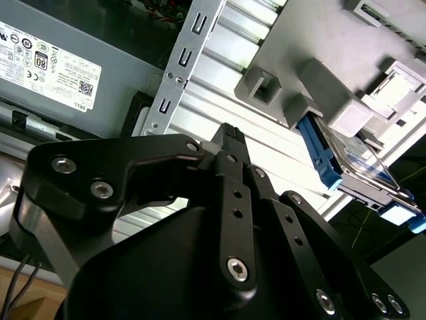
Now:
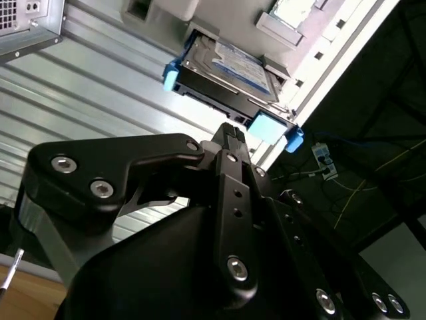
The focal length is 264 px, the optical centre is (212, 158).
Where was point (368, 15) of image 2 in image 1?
out of view
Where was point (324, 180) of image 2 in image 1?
hidden
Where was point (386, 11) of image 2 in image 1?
out of view
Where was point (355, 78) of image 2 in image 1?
hidden
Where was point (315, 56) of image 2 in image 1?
[398, 123]
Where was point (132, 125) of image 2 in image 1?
hidden
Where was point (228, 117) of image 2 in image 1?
[365, 204]
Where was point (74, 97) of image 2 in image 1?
hidden
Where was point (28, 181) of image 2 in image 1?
on the gripper
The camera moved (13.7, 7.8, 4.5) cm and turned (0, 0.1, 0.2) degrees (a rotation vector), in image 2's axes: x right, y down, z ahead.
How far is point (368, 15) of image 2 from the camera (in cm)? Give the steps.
Match in image 1: out of view, so can't triangulate
Estimated depth ≈ 29.8 cm
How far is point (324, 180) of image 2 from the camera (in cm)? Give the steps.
Match in image 1: hidden, so can't triangulate
Estimated depth ≈ 144.8 cm
